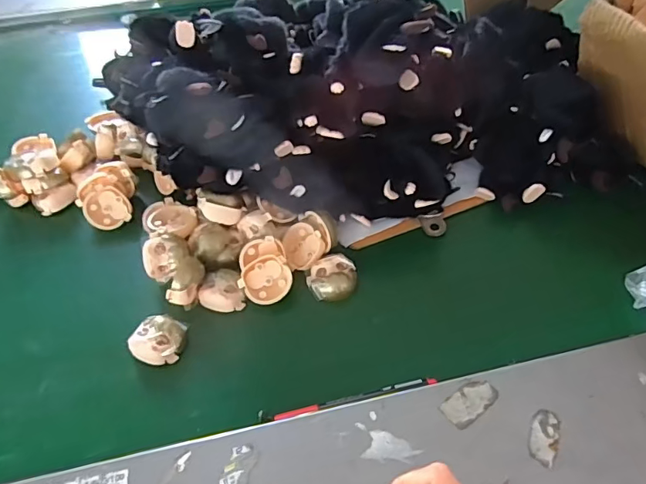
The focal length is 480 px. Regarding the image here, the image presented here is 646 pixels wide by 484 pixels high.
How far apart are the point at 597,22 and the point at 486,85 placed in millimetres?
127

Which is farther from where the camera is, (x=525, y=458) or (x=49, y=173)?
(x=49, y=173)

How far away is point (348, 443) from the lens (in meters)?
0.37

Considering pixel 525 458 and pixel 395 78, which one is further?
pixel 395 78

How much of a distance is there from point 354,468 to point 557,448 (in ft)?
0.52

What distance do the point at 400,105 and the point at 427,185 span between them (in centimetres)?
10.4

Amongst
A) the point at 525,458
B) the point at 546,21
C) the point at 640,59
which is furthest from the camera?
the point at 546,21

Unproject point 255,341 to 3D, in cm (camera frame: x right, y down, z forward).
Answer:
(-6.7, 9.9, 48.0)

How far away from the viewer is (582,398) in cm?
37.6

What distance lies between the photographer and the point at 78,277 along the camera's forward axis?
0.53 metres

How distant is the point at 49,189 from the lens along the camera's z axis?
22.82 inches

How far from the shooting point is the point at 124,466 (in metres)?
0.38

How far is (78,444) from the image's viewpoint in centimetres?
41.8

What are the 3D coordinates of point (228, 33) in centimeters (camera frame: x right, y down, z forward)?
(-9.1, -20.3, 47.2)

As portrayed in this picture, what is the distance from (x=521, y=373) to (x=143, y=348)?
1.106 ft

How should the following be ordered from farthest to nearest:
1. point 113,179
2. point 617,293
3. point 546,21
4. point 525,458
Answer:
point 546,21 > point 113,179 > point 617,293 > point 525,458

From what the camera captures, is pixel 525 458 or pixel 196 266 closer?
pixel 525 458

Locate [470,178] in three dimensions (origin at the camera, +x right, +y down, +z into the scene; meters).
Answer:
(0.179, -0.077, 0.563)

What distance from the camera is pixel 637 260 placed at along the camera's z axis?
0.50 metres

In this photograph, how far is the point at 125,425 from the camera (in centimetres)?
42.4

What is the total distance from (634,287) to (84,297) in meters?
0.56

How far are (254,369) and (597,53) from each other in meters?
0.49

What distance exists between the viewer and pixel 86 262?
54.3 cm
